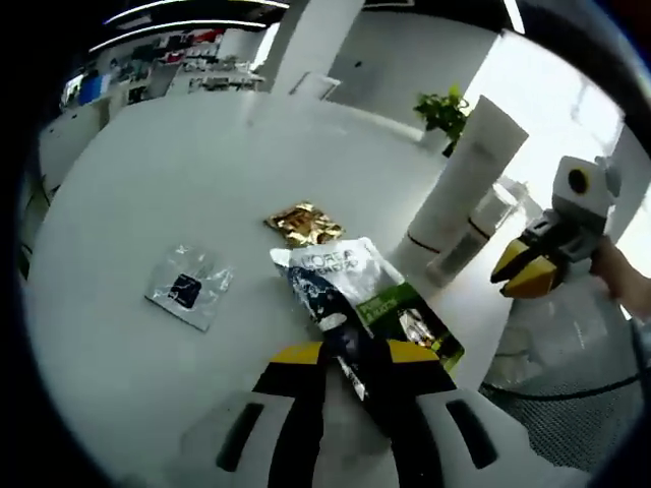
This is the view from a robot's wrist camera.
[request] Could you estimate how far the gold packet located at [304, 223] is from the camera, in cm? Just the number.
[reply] 21.5
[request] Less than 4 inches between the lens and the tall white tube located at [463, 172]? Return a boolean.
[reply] false
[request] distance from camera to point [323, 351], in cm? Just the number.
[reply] 10.3
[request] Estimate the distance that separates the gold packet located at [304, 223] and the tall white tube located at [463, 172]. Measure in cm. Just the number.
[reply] 15.8
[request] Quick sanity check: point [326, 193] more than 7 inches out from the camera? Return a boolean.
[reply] true
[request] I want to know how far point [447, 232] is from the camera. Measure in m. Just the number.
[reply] 0.190
